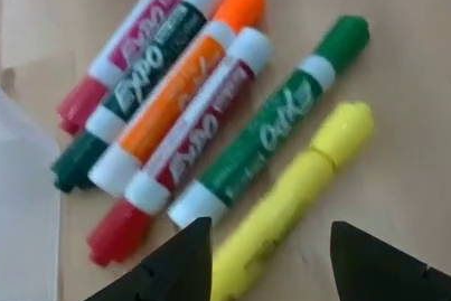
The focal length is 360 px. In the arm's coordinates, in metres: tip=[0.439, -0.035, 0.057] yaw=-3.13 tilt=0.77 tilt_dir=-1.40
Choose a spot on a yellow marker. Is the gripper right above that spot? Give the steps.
Yellow marker: pixel (279, 214)
Spot straight below the gripper: (283, 259)
Gap right in the picture: about 0.000 m
Gap up in the picture: about 0.014 m
Picture right, in the arm's axes = (cos(yaw), sin(yaw)) = (cos(-3.13), sin(-3.13)) = (-1.000, -0.012)
Picture up, in the arm's axes = (-sin(yaw), cos(yaw)) = (0.012, -1.000)
Move = gap right * picture right + gap up * picture up = 0.000 * (-1.000, -0.012) + 0.014 * (0.012, -1.000) = (0.000, -0.014) m
Goal = tip + move = (0.439, -0.035) + (0.000, -0.014) = (0.439, -0.049) m
Distance to move = sqrt(0.000^2 + (-0.014)^2) = 0.014 m
Lined up (within 0.02 m)? 0.014 < 0.02, so yes
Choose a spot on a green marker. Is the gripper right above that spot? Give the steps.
Green marker: pixel (273, 119)
Spot straight below the gripper: (283, 259)
Gap right in the picture: about 0.000 m
Gap up in the picture: about 0.053 m
Picture right, in the arm's axes = (cos(yaw), sin(yaw)) = (cos(-3.13), sin(-3.13)) = (-1.000, -0.012)
Picture up, in the arm's axes = (-sin(yaw), cos(yaw)) = (0.012, -1.000)
Move = gap right * picture right + gap up * picture up = 0.000 * (-1.000, -0.012) + 0.053 * (0.012, -1.000) = (0.001, -0.053) m
Goal = tip + move = (0.439, -0.035) + (0.001, -0.053) = (0.440, -0.088) m
Distance to move = sqrt(0.001^2 + (-0.053)^2) = 0.053 m
Lined up (within 0.02 m)? 0.053 >= 0.02, so no
